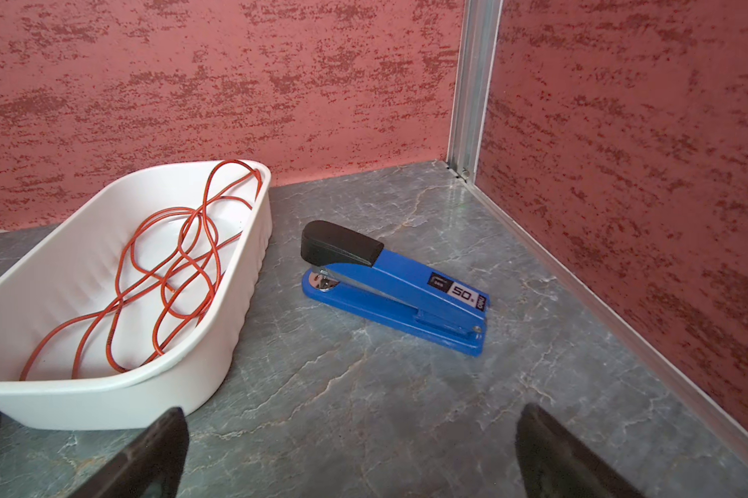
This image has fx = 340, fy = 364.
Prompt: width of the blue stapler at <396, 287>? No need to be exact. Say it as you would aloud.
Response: five centimetres

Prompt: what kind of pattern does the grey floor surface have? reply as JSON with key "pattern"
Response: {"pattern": "marbled"}

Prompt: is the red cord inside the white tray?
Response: yes, it's in the tray

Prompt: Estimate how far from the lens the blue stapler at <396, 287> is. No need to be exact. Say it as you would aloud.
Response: twenty-four centimetres

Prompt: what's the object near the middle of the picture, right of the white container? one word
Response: stapler

